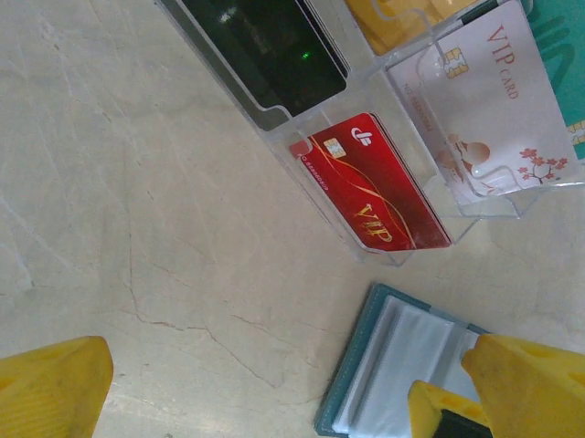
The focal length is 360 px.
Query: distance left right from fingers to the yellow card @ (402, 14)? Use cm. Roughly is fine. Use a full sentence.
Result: Relative to the jaws, the side-to-side position of the yellow card @ (402, 14) is 5 cm right.
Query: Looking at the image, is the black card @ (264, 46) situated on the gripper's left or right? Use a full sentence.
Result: To bring the tool in line with the black card @ (264, 46), nudge it left.
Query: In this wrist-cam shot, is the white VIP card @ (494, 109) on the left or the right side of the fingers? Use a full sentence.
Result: Relative to the end effector, the white VIP card @ (494, 109) falls on the right.
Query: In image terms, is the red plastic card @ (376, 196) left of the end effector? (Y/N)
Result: N
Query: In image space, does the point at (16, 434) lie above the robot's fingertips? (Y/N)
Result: N.
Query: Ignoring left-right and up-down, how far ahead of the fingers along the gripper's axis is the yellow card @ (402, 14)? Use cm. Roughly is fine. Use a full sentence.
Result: The along-axis distance from the fingertips to the yellow card @ (402, 14) works out to 10 cm.
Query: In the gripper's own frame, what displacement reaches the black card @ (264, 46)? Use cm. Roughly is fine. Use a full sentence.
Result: Using the gripper's own axes, the move from the fingertips to the black card @ (264, 46) is 1 cm left, 7 cm up and 10 cm forward.
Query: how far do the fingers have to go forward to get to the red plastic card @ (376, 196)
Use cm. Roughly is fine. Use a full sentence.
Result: Looking down the gripper's axis, the fingertips are behind the red plastic card @ (376, 196) by 11 cm.
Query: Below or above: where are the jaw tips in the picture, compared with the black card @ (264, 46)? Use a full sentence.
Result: In the picture, the jaw tips are below the black card @ (264, 46).
